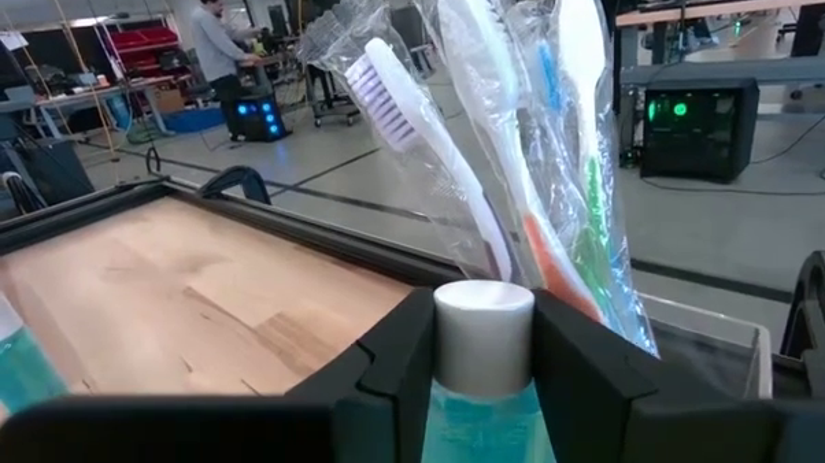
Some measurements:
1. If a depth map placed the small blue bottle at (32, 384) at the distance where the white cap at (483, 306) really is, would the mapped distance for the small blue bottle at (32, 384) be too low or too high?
too low
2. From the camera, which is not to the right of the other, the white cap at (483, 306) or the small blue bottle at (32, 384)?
the small blue bottle
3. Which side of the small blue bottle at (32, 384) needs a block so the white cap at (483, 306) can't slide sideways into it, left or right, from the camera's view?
right
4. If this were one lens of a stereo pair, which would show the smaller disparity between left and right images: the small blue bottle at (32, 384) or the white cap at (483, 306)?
the small blue bottle
